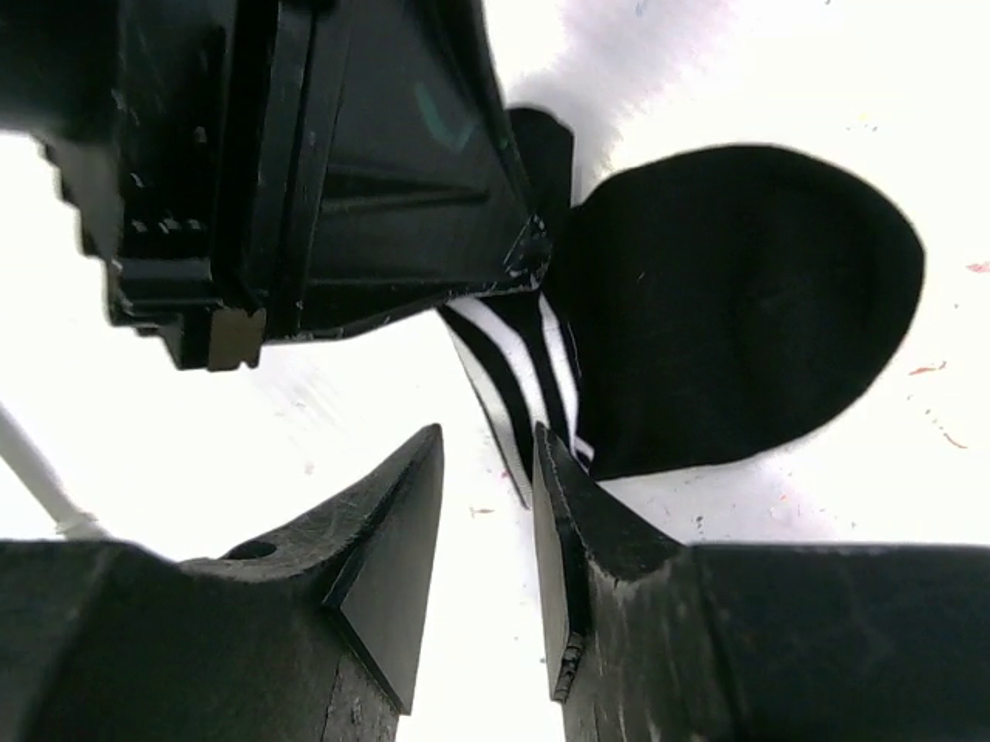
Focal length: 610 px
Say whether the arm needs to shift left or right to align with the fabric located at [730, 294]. right
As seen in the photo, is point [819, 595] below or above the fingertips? below
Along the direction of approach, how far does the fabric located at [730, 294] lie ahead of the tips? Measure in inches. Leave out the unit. 1.5
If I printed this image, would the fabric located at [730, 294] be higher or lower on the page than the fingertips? higher
